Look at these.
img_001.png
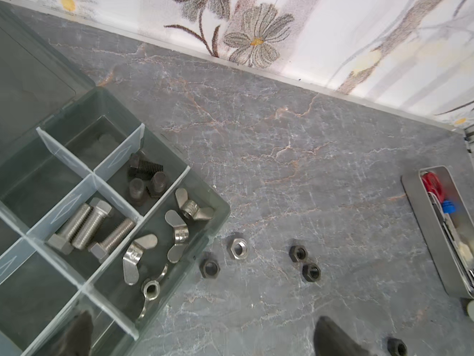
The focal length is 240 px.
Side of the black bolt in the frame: left.
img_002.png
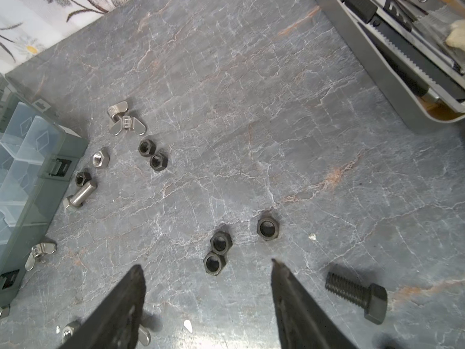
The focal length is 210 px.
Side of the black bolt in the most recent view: right.
